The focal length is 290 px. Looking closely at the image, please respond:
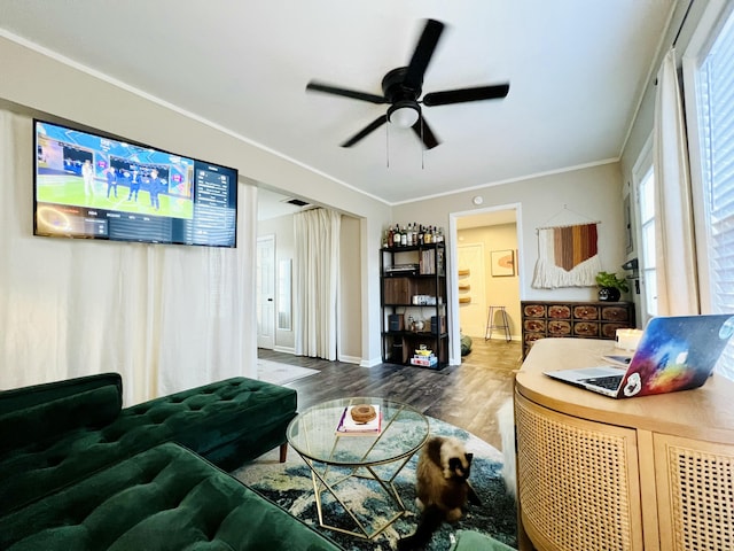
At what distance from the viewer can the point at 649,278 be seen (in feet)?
8.31

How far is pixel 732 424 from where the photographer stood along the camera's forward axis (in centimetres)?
68

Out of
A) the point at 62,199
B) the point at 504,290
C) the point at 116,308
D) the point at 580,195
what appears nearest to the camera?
the point at 62,199

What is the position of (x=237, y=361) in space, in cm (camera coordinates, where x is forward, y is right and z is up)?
(286, -127, -84)

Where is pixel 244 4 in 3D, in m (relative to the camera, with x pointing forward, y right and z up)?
(1.53, -0.64, 1.43)

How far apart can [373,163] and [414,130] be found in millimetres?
993

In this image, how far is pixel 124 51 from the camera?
182cm

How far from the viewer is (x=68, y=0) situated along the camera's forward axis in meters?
1.50

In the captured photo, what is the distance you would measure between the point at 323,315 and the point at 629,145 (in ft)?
14.4

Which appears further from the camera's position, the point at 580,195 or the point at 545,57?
the point at 580,195

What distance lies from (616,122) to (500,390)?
9.36 ft

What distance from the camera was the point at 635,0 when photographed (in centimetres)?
152

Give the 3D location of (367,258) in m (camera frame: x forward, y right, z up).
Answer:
(4.57, 0.01, 0.26)

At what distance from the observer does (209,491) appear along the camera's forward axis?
0.93 metres

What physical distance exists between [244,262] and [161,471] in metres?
2.17

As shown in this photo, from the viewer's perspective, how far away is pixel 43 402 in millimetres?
1387

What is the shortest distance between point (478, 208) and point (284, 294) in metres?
3.75

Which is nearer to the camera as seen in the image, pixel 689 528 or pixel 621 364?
pixel 689 528

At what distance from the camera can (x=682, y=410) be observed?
76cm

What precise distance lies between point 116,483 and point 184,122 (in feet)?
8.42

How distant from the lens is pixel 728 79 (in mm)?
1177

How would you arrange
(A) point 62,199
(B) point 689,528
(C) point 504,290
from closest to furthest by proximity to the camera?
1. (B) point 689,528
2. (A) point 62,199
3. (C) point 504,290

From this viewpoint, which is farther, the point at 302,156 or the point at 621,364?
the point at 302,156
